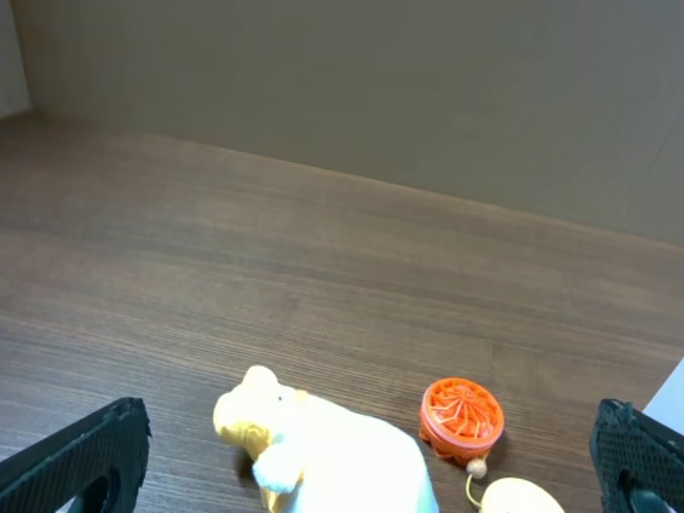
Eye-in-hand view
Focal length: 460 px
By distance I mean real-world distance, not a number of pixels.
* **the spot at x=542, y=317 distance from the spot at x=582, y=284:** 3.7 inches
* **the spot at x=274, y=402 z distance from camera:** 9.8 inches
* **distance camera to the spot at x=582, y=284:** 18.6 inches
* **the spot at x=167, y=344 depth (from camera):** 13.2 inches
